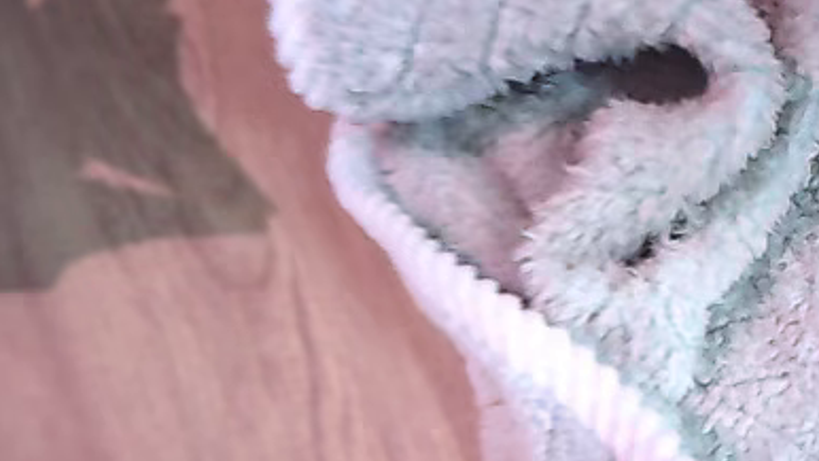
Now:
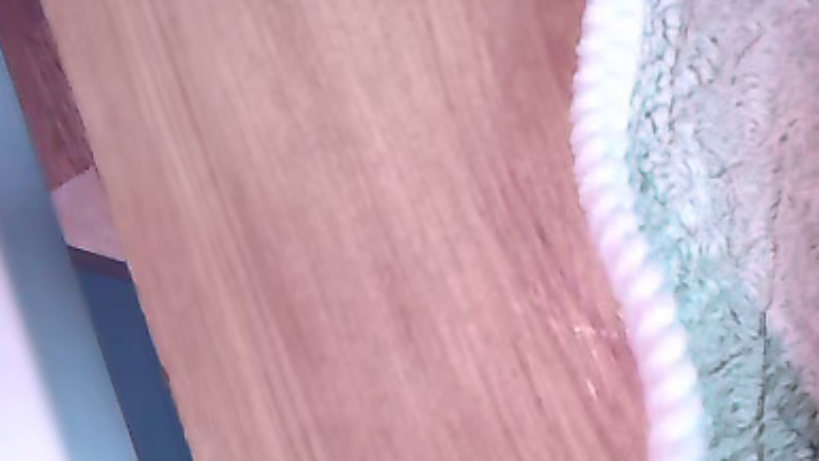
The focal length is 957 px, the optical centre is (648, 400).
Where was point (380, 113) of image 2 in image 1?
[128, 433]
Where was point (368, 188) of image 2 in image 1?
out of view
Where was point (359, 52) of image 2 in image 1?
[114, 386]
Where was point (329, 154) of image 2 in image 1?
out of view
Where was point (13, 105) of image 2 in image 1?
out of view
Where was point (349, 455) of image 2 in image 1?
out of view
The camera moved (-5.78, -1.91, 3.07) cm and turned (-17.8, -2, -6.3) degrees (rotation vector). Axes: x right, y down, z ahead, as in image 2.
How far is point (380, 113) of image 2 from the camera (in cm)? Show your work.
Same point in image 1: (128, 433)
Lens distortion: small
Without the rotation = (128, 433) rotated by (17.8, 2, 6.3) degrees = (163, 73)
Shift in x = 163 − 380 = -217 px
Pixels from centre = 163 − 648 = -485 px
Depth = (focal length × move right − pixels from centre × move ahead) / shift = (957 × (-5.78) − (-485) × 3.07) / (-217) = (-5531.46 − (-1488.95)) / (-217) = -4042.51 / (-217) = 18.6 cm
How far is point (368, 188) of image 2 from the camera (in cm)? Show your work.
Same point in image 1: out of view, so can't triangulate
Depth by eye ≈ 18.9 cm
